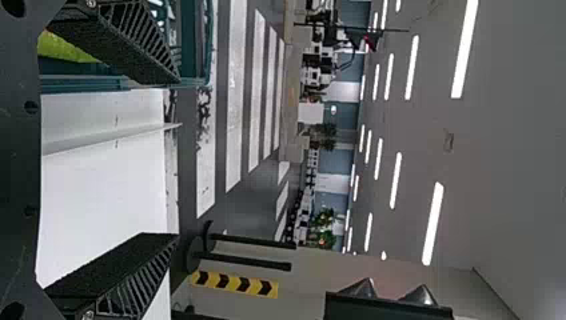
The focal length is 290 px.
Prompt: Is it the spot at pixel (375,263) or the spot at pixel (139,220) that's farther from the camera?
Response: My answer is the spot at pixel (375,263).

Prompt: Answer this for the image: the spot at pixel (530,82) closer to the camera than the spot at pixel (397,234)? Reply YES or NO.
Response: YES

Prompt: checking depth order, the spot at pixel (351,132) or the spot at pixel (353,39) nearer the camera?
Response: It's the spot at pixel (353,39).

Prompt: i need the depth for the spot at pixel (275,184)
I need it in meters.
Response: Somewhere near 6.62 m.

Prompt: What's the length of the vector from the spot at pixel (530,82) to the spot at pixel (351,132)? I need it in meters.
Response: The distance is about 10.25 m.

Prompt: how far between the spot at pixel (139,220) and the spot at pixel (375,263)
I need it in meters.
Response: About 2.89 m, straight-line.

